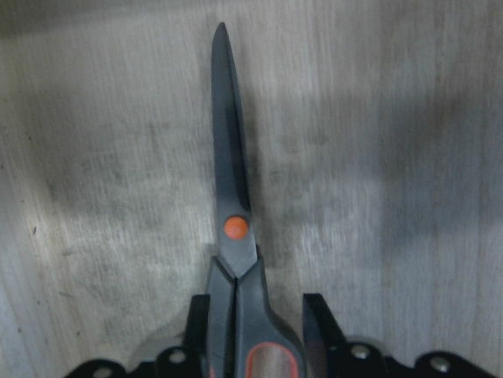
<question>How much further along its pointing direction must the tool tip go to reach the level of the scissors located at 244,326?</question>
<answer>About 0.5 in, forward only.</answer>
